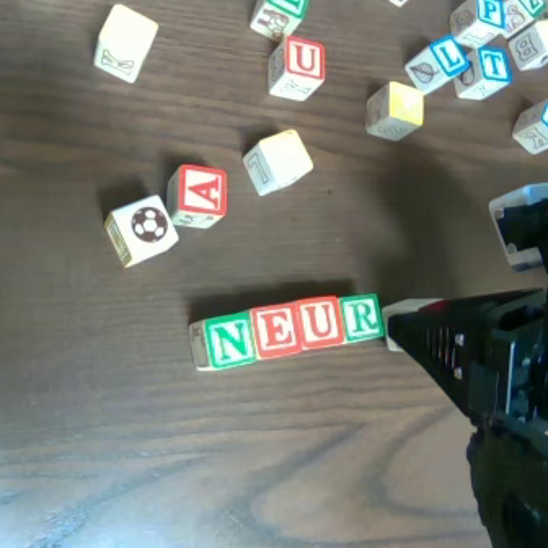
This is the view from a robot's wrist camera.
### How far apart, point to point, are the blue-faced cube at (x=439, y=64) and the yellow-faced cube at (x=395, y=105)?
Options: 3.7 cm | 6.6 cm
6.6 cm

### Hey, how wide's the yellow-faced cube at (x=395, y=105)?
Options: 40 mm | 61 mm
40 mm

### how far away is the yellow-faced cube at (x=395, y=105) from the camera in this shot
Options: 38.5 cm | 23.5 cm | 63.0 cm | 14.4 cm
38.5 cm

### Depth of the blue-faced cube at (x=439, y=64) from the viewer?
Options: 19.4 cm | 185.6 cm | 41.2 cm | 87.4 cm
41.2 cm

